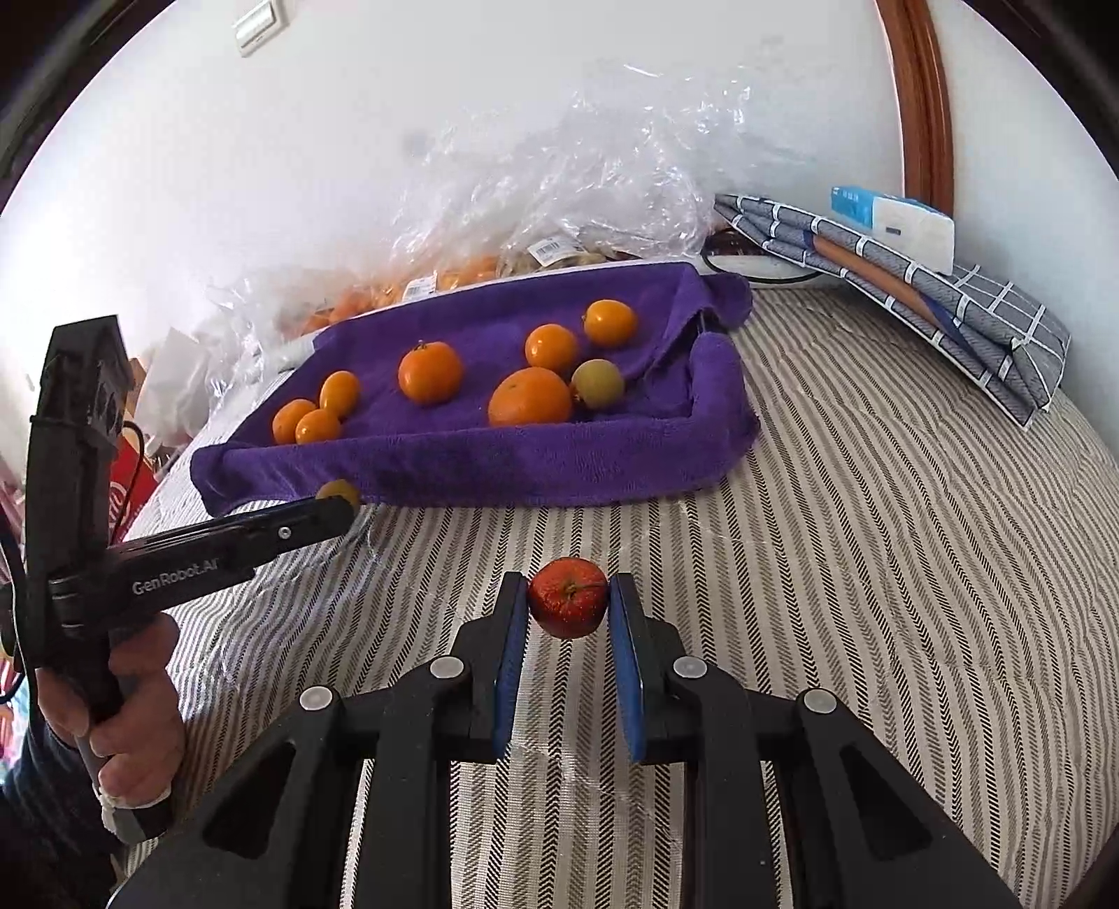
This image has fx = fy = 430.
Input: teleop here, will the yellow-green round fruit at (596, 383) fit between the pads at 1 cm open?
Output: No
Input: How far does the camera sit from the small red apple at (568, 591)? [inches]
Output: ~4.5 in
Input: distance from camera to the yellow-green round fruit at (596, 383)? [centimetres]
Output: ~20.4 cm
